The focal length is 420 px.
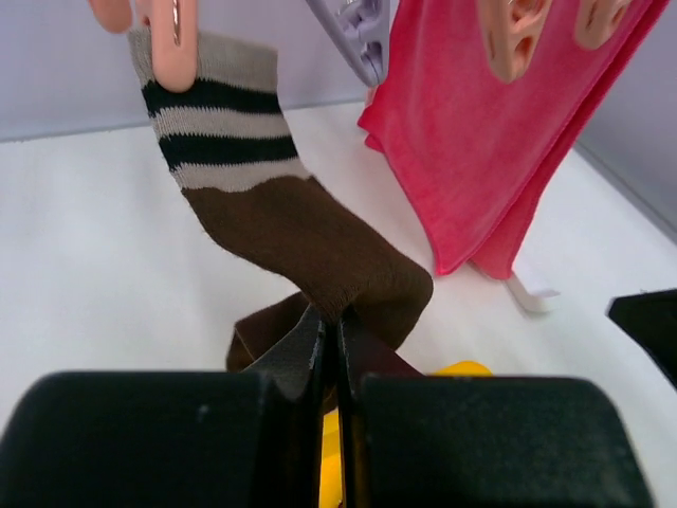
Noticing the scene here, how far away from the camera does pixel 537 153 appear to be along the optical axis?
0.323 meters

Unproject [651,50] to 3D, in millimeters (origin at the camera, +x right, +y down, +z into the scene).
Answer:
(441, -292, 583)

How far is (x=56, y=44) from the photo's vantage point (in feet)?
1.500

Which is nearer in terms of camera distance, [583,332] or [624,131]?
[583,332]

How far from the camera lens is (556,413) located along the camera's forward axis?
3.2 centimetres

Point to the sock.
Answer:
(286,229)

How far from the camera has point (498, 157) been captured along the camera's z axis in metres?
0.377

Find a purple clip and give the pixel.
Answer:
[359,32]

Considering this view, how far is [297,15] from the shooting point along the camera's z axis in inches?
20.81

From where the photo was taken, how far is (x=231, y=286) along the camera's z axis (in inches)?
15.70

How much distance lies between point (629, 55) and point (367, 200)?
0.947ft

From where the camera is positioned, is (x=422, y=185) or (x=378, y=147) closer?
(x=422, y=185)

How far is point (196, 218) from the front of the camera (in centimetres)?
44.7

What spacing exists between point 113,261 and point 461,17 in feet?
1.324

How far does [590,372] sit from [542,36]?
29.5 centimetres

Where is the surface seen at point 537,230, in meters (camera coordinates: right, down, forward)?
(0.239, -0.031, 0.497)

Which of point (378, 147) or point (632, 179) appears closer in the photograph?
point (378, 147)

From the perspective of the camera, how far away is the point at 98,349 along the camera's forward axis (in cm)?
34.5

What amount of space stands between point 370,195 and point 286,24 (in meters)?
0.251

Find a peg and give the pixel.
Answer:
(174, 42)
